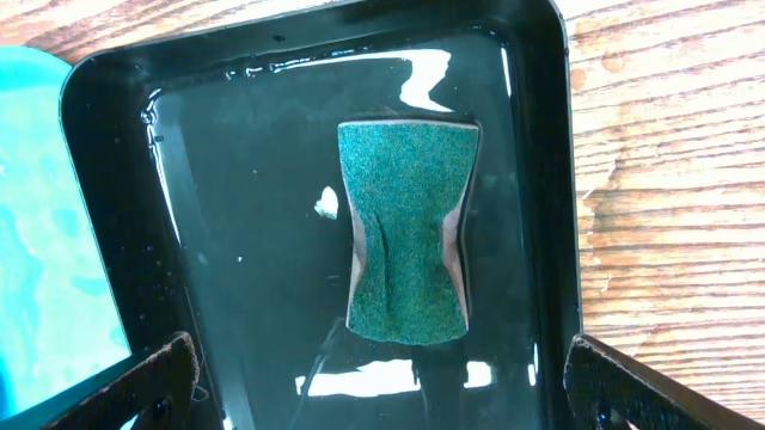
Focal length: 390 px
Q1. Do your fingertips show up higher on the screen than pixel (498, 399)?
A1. Yes.

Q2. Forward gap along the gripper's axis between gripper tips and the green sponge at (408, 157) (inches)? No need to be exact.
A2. 3 in.

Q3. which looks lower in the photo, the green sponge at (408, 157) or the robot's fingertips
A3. The robot's fingertips.

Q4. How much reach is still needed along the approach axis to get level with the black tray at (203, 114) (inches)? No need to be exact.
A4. 4 in.

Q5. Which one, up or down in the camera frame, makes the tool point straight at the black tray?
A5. Up.

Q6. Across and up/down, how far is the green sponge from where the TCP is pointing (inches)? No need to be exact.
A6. Right: 0 in; up: 1 in.

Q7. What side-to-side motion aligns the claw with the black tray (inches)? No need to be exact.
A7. Left: 3 in.

